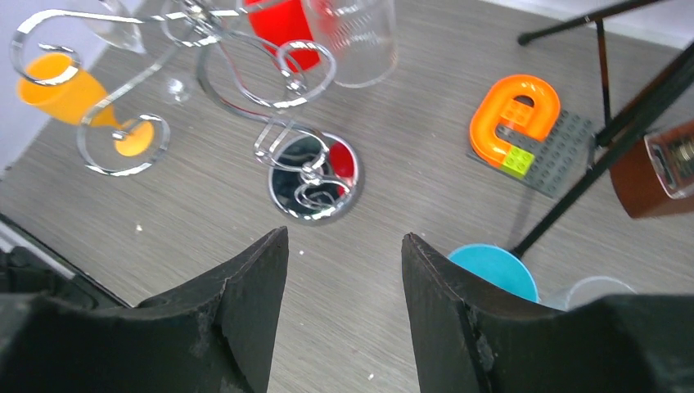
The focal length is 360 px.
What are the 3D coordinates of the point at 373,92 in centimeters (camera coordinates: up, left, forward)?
(17.2, -4.0, 57.8)

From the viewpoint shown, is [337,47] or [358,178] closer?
[337,47]

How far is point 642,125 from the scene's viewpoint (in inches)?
12.52

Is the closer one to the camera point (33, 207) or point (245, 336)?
point (245, 336)

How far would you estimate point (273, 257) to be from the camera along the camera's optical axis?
0.122m

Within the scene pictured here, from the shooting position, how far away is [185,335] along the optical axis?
5.7cm

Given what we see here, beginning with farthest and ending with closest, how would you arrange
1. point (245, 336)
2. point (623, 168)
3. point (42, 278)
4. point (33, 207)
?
point (33, 207) → point (42, 278) → point (623, 168) → point (245, 336)

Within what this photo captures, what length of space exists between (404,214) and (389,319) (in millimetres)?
144

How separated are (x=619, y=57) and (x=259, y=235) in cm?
60.2

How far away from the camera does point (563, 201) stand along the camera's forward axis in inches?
14.82

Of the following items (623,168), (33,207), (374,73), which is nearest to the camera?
(374,73)

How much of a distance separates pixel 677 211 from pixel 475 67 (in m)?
0.330

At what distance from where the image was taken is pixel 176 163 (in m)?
0.597

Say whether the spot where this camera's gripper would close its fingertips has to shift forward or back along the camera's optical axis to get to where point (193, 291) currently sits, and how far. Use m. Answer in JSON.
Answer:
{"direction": "back", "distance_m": 0.068}

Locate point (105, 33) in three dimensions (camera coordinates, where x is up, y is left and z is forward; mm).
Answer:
(232, 344, 493)

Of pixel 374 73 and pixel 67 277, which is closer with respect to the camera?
pixel 374 73

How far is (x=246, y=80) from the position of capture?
2.065 ft

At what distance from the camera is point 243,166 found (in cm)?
57.3

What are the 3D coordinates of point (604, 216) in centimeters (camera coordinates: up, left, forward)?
(-2.5, -33.4, 45.8)

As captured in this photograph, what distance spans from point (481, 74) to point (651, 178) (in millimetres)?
268

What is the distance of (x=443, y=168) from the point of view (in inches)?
20.33

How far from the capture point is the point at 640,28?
53.8cm

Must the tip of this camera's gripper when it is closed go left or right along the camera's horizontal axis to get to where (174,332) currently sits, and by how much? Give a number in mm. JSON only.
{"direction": "left", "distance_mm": 24}

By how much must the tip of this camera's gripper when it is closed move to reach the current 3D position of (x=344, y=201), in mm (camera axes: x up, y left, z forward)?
(12, 3, 357)

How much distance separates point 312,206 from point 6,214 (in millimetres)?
567

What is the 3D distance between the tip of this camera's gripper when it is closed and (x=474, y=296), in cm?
7.7

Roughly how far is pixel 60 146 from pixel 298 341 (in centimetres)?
58.1
